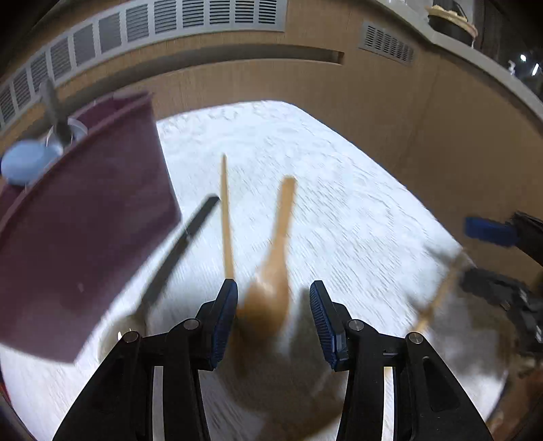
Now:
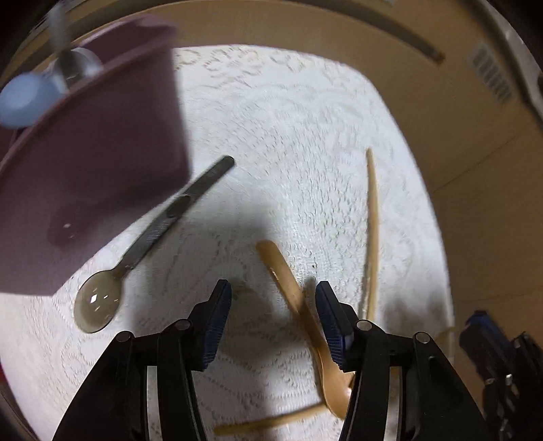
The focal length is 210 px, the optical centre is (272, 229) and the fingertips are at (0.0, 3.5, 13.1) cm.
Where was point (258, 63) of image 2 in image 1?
[202, 124]
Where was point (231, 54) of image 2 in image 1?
[177, 124]
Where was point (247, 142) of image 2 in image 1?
[217, 181]
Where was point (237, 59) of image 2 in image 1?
[184, 126]
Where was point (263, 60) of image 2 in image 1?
[204, 120]
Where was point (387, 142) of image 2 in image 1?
[325, 141]
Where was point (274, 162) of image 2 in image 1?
[244, 187]
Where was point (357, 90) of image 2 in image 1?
[286, 115]
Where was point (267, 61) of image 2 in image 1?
[207, 120]
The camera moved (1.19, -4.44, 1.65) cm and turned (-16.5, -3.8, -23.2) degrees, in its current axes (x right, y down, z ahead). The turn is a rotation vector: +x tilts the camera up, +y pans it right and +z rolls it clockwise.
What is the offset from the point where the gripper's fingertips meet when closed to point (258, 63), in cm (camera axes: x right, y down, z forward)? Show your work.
Same point in image 1: (202, 124)
Lens distortion: too large to triangulate
Estimated depth ≈ 18.4 cm
Right of the camera ≈ -1.6 cm
Down from the camera ≈ -19.0 cm
Offset = (right, down, depth) − fingertips = (-1.6, -19.0, 18.4) − (0.0, 3.5, 13.1) = (-1.6, -22.5, 5.3) cm
Between the fingers? no
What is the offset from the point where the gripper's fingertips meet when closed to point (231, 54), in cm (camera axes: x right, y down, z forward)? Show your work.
Same point in image 1: (177, 124)
Lens distortion: too large to triangulate
Estimated depth ≈ 17.8 cm
Right of the camera ≈ -4.8 cm
Down from the camera ≈ -20.5 cm
Offset = (right, down, depth) − fingertips = (-4.8, -20.5, 17.8) − (0.0, 3.5, 13.1) = (-4.8, -24.0, 4.7) cm
Between the fingers? no
